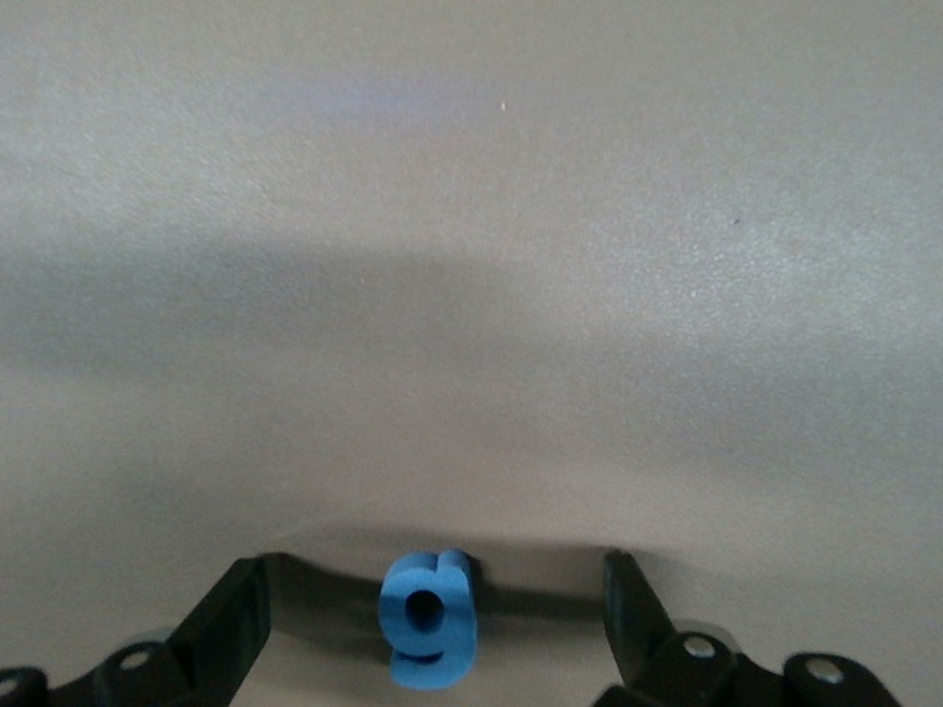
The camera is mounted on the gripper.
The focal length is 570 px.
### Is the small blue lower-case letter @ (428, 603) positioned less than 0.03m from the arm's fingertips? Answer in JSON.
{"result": true}

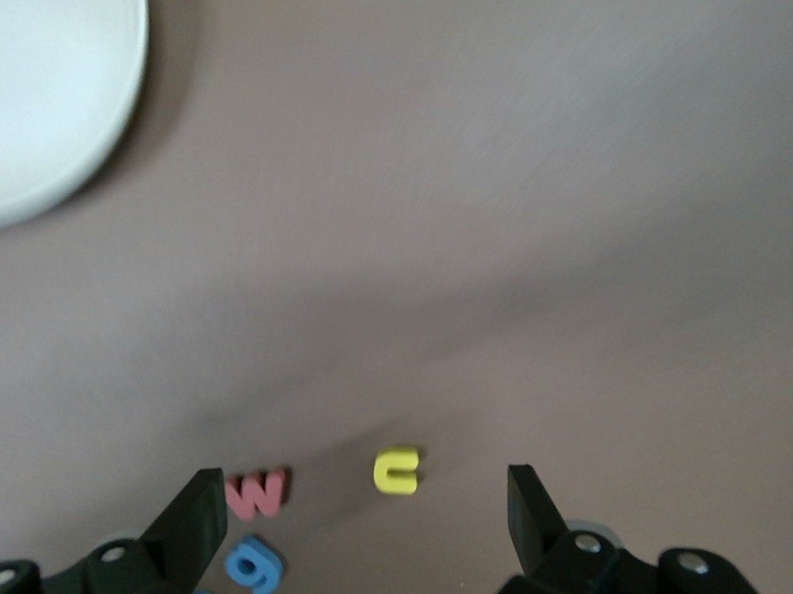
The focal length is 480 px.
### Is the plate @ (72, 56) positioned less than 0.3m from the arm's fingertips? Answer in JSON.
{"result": true}

